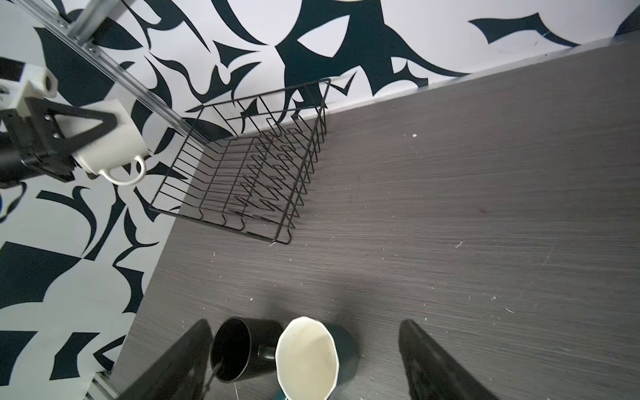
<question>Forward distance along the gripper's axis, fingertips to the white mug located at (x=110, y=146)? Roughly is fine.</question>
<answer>The approach-axis offset between the TCP and the white mug located at (x=110, y=146) is 244 millimeters.</answer>
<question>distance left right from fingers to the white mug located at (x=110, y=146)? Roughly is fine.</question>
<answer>With respect to the gripper tips, the lateral displacement of the white mug located at (x=110, y=146) is 279 millimeters left.</answer>
